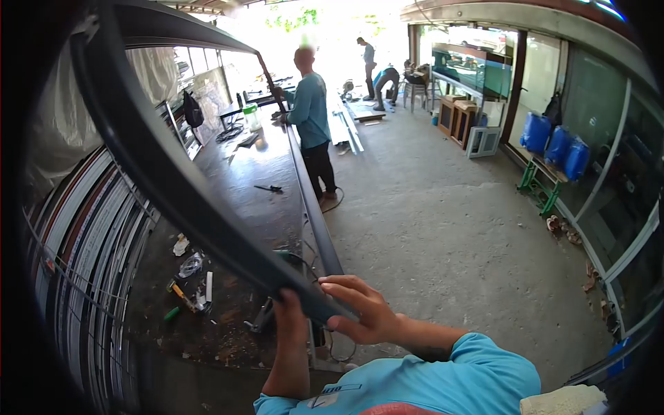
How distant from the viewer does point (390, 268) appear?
1.57 m

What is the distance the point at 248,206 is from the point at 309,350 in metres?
0.84

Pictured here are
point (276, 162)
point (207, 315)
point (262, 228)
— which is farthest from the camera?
point (276, 162)

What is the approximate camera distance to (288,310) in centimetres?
25.2

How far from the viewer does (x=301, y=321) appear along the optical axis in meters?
0.25

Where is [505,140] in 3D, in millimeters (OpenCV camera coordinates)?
(2535, -1043, 2719)

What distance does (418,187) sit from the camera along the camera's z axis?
2.21m

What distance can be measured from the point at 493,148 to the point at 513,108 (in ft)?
2.56

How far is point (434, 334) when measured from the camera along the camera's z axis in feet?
0.98

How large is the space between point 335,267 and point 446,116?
311.6 centimetres

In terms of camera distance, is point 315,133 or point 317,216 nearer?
point 317,216

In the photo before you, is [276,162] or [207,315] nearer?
[207,315]

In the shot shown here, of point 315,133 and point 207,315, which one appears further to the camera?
point 315,133

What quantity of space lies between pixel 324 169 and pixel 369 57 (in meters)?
3.51

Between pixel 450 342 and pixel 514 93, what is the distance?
3300 millimetres

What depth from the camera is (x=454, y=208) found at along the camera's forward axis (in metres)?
1.97

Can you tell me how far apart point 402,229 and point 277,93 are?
1.60 m

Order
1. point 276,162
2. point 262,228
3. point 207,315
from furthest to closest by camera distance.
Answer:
point 276,162 → point 262,228 → point 207,315

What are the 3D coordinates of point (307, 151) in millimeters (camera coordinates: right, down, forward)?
(-353, -426, 1672)

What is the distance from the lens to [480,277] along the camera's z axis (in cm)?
142.9

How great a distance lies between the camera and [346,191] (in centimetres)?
226.1

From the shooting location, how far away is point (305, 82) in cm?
131.2

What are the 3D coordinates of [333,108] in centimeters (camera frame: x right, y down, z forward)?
(-35.9, -192.2, 399.9)
